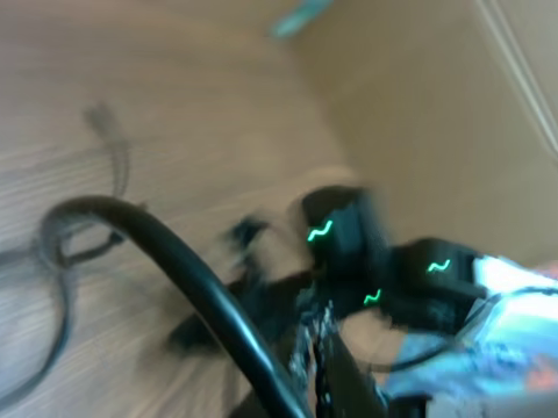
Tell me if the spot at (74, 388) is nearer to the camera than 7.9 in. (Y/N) N.
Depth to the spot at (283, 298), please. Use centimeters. Looks like 34.5 cm.
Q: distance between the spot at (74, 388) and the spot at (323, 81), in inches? 33.8 in or so.
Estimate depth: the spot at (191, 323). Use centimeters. 37.7 cm, roughly.
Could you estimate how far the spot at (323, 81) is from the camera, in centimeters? It's about 98.6 cm away.
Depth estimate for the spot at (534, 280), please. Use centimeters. I'd estimate 31.2 cm.
